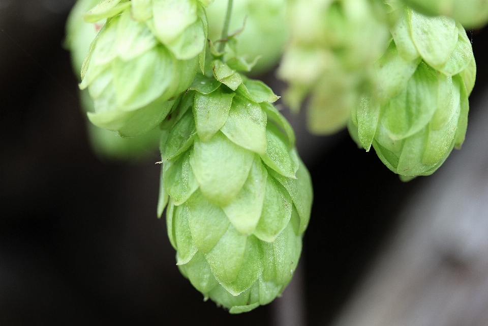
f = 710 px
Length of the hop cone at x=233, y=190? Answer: About 3.9 centimeters
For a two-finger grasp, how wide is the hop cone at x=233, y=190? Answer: About 2.3 centimeters
